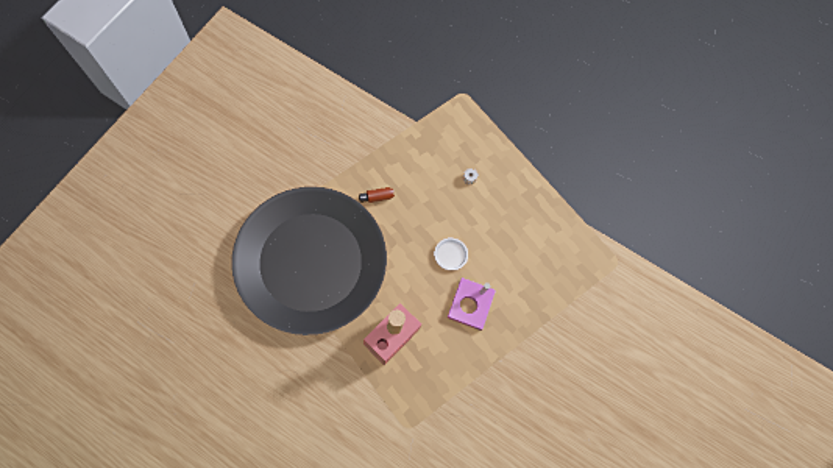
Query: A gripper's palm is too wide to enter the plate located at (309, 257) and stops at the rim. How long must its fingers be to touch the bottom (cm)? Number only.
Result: 1.9
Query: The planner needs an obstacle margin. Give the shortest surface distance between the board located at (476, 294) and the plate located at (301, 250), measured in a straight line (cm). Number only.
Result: 10.6
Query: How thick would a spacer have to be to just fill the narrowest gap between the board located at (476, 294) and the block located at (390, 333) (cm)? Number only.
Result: 4.6
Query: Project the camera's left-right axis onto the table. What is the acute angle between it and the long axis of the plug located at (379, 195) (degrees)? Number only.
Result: 12
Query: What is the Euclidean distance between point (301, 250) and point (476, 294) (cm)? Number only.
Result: 26.7
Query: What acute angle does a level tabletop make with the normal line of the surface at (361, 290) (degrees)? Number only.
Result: 63
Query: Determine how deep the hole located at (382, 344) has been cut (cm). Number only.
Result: 2.9
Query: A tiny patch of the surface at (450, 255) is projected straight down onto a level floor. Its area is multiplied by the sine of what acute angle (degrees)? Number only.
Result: 89
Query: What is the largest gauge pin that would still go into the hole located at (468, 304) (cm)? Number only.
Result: 2.6
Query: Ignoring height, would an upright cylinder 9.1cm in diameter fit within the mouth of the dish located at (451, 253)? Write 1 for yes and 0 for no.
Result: 0
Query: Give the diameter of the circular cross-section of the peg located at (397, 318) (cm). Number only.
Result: 2.1
